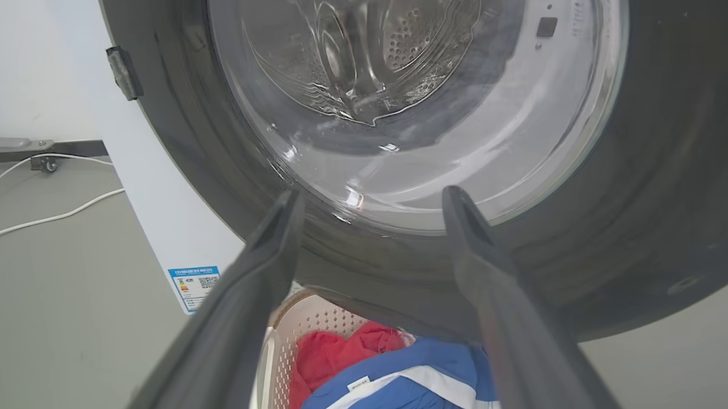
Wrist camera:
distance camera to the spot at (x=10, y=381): 553 mm
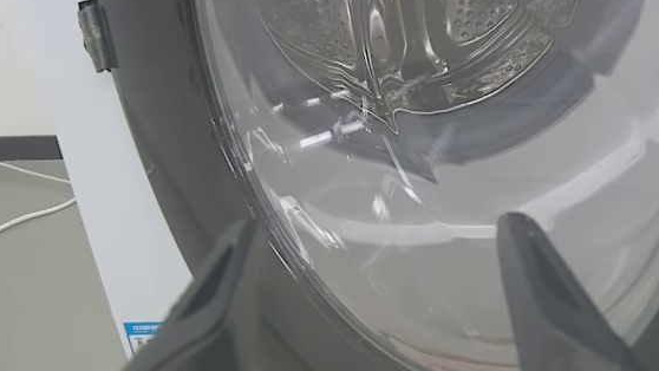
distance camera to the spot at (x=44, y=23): 436 mm
